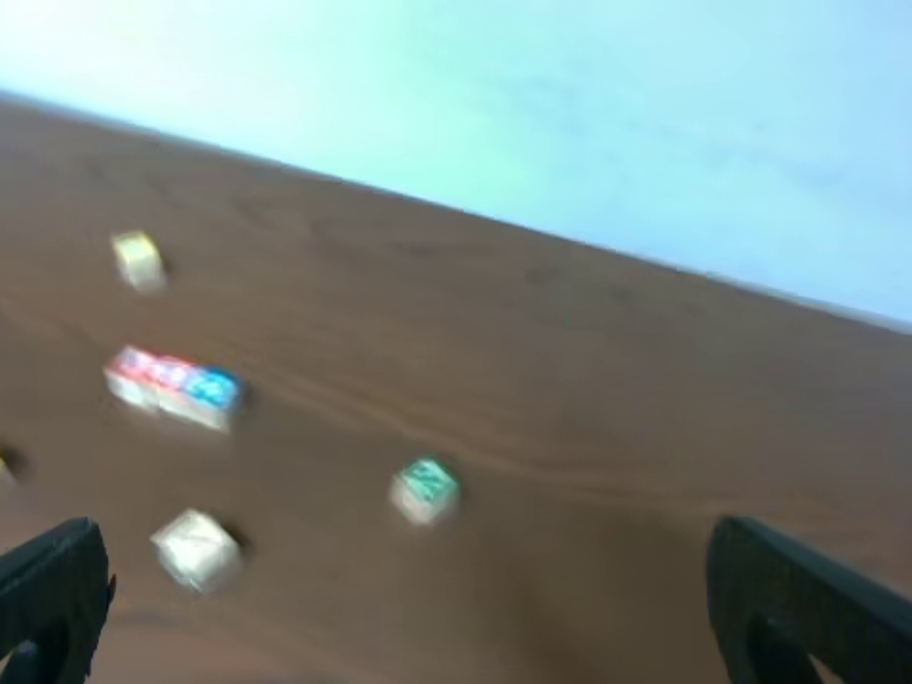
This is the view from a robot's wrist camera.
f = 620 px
From the viewpoint of this photo, the cube @ (426, 485) is 0.43 m away.
The real width of the cube @ (426, 485) is roughly 0.05 m.
